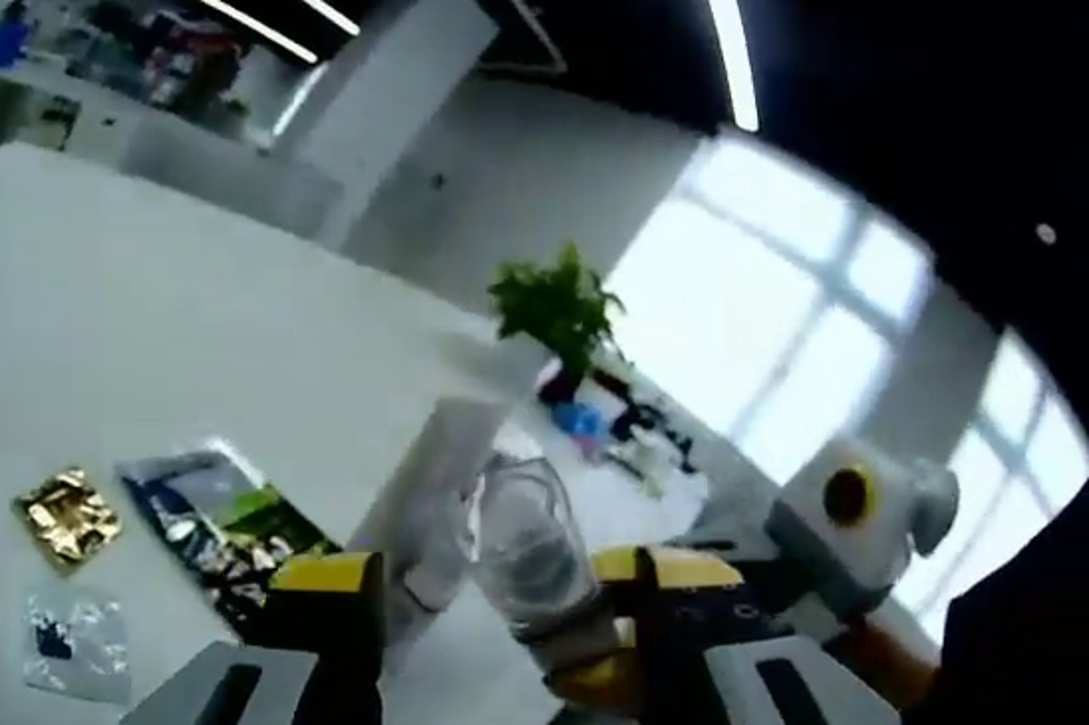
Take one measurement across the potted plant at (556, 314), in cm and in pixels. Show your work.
True size ≈ 32.0 cm
Edges: (522, 263), (591, 366)
Size in pixels = √((591 − 522)² + (366 − 263)²) = 124 px
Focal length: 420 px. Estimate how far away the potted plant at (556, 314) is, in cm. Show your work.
Distance = focal length × true size ÷ size in pixels = 420 × 32.0 ÷ 124 = 108.4 cm
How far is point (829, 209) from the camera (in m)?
1.81
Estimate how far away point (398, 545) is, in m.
0.19
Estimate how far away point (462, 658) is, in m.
0.26
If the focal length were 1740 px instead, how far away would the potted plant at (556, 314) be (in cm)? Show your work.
Distance = focal length × true size ÷ size in pixels = 1740 × 32.0 ÷ 124 = 449.0 cm
